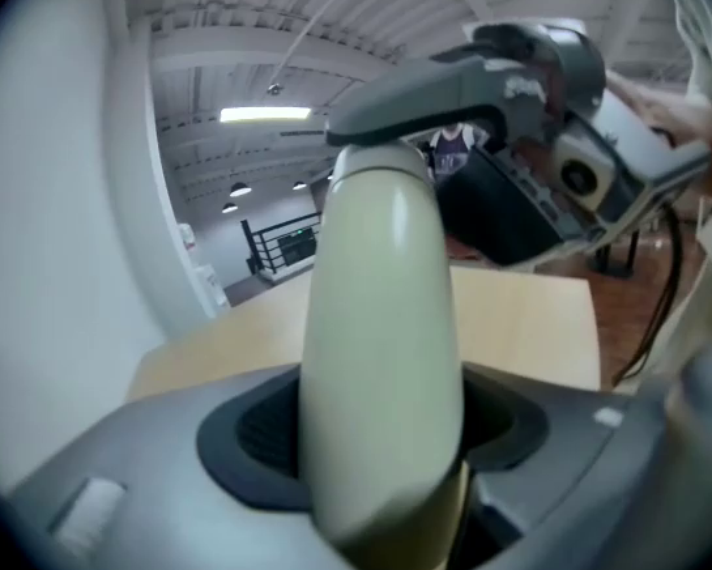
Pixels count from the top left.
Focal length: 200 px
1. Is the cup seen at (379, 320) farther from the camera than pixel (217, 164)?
No.
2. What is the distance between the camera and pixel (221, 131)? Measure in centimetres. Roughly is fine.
Depth: 229 cm.
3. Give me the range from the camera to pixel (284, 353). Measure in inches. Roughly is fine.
17 in or so.
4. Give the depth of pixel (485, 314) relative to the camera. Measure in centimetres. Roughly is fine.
Roughly 36 cm from the viewpoint.
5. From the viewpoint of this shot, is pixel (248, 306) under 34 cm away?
No.
